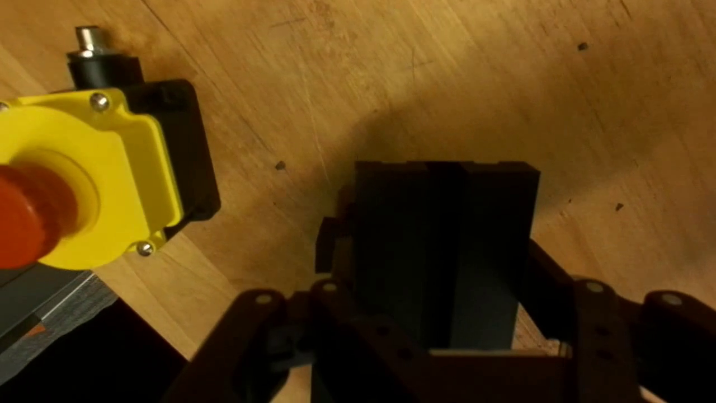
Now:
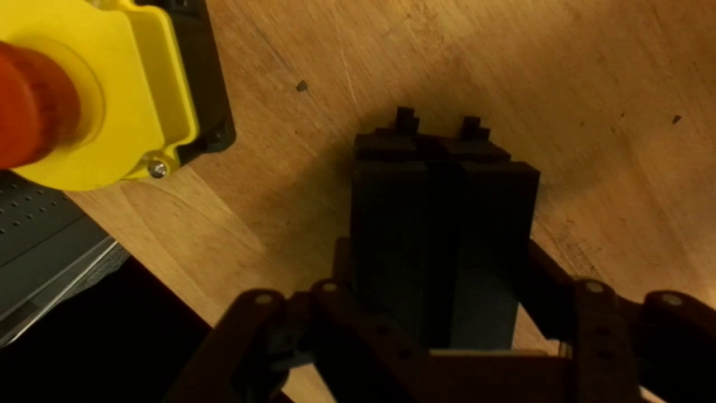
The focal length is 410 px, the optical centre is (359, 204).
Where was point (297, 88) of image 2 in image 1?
[276, 167]
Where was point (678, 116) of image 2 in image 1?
[620, 205]
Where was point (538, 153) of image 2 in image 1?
hidden
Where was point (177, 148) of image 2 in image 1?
[163, 229]
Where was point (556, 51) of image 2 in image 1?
[508, 146]
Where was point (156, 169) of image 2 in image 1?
[144, 249]
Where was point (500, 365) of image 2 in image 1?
on the gripper
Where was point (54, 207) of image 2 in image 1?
hidden
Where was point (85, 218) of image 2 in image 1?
hidden
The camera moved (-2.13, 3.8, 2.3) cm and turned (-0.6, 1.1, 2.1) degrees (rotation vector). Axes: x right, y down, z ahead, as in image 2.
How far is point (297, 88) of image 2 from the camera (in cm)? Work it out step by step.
In image 1: (276, 167)
Lens distortion: small
Without the rotation = (276, 167) rotated by (0.6, -1.1, -2.1) degrees = (266, 166)
Parallax in y = 166 − 88 = 78 px
Pixels from centre = 166 − 204 = -38 px
Depth = (focal length × move down − pixels from centre × move ahead) / parallax = (410 × 3.8 − (-38) × 2.3) / 78 = (1558 − (-87.4)) / 78 = 1645.4 / 78 = 21.1 cm
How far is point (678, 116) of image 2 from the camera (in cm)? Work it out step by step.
In image 1: (620, 205)
Lens distortion: small
Without the rotation = (620, 205) rotated by (0.6, -1.1, -2.1) degrees = (609, 191)
Parallax in y = 191 − 116 = 75 px
Pixels from centre = 191 − 204 = -13 px
Depth = (focal length × move down − pixels from centre × move ahead) / parallax = (410 × 3.8 − (-13) × 2.3) / 75 = (1558 − (-29.9)) / 75 = 1587.9 / 75 = 21.2 cm
